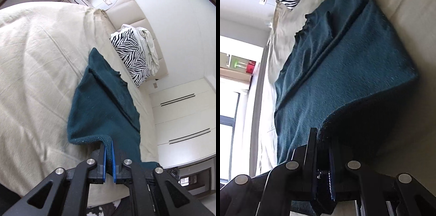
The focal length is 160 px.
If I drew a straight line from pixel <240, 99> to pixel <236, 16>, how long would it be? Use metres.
Roughly 1.369 m
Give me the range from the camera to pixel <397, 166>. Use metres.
Roughly 0.186 m
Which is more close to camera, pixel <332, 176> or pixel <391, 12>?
Pixel <332, 176>
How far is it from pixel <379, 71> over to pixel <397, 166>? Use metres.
Roughly 0.133 m
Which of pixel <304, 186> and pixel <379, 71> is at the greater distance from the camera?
Pixel <379, 71>
